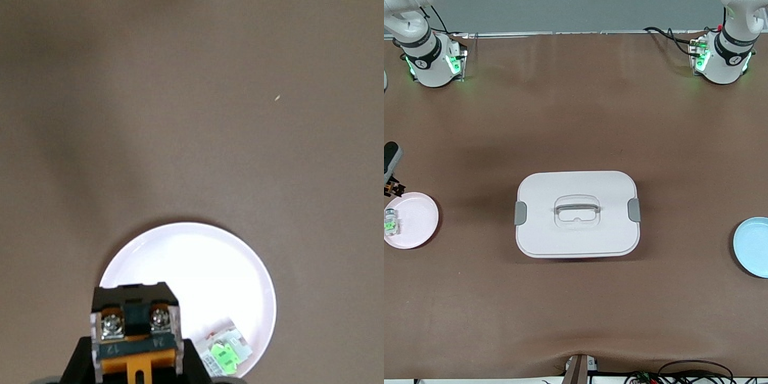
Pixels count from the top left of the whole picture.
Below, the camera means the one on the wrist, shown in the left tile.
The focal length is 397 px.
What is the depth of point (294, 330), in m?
0.424
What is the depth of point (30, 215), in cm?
40.6
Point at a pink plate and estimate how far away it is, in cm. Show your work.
Position in the image: (187, 275)
Edges: (138, 236), (269, 342)
Apparent size = sqrt((269 - 138)**2 + (342 - 236)**2) = 169 px
Physical size ~ 17.4 cm
Distance = focal length * physical size / apparent size = 397 * 17.4 / 169 = 40.9 cm
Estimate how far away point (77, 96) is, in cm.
39.4
